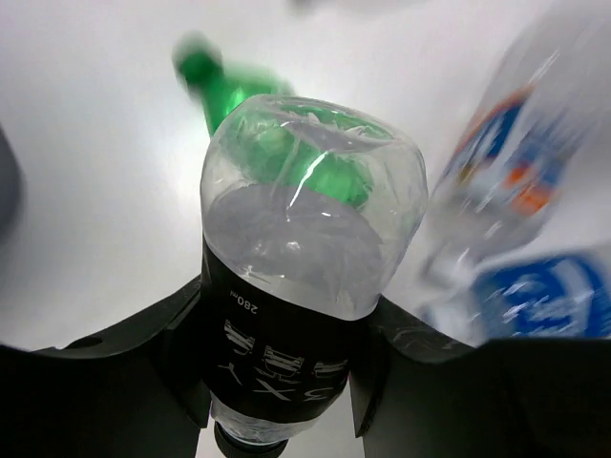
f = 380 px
Suppose the green bottle near (x=223, y=86) is moved to where the blue label near (x=557, y=296) now sits. Which way does it go in the image, left or right?
Right

If a robot misplaced the blue label near (x=557, y=296) onto the black label near (x=279, y=357)'s location, which direction in the image fixes it, right or left?
Right

If the black label near (x=279, y=357) gets picked up only if it is not farther from the camera than the blue label near (x=557, y=296), does the black label near (x=279, y=357) get picked up?
Yes

Moving straight at a fixed speed, which of the green bottle near (x=223, y=86) or the black label near (x=279, y=357) would take the camera fewer seconds to touch?
The black label

